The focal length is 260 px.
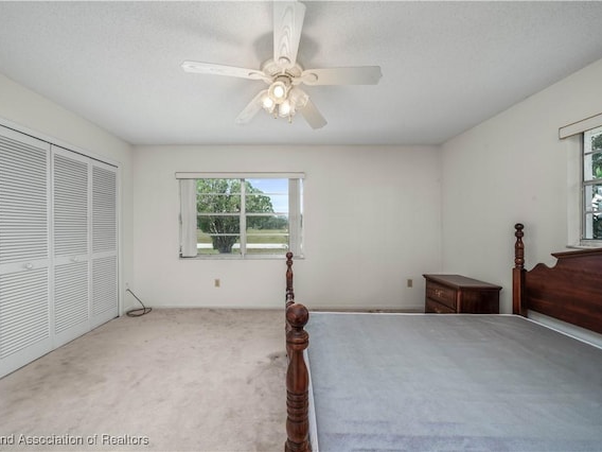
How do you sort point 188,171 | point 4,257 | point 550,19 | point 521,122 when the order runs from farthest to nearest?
point 188,171, point 521,122, point 4,257, point 550,19

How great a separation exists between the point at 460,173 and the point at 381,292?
5.99 ft

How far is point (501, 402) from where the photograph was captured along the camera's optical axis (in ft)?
3.39

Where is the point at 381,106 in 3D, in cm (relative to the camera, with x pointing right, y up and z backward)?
(75, 112, -246)

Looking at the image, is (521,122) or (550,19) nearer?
(550,19)

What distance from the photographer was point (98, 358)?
88.3 inches

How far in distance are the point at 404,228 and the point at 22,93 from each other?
13.8 feet

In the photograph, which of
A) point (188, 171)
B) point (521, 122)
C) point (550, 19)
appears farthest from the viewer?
point (188, 171)

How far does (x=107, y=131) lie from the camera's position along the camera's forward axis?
3040 mm

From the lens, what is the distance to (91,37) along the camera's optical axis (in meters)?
1.52

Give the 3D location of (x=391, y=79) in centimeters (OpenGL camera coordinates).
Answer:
(69, 112, -199)

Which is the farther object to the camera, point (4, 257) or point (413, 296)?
point (413, 296)

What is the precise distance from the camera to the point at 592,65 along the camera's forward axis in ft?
5.91

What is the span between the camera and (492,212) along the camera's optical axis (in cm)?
271

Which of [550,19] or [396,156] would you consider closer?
[550,19]

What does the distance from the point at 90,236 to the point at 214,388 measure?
2.24 meters

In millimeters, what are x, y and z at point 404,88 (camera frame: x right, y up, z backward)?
(840, 1119, -2137)

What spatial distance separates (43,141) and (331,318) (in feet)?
9.76

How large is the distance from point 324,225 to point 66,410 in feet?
9.77

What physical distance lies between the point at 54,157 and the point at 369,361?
126 inches

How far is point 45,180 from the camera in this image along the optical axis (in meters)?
2.31

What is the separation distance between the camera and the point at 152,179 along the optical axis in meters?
3.59

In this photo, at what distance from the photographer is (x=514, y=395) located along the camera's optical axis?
108 centimetres
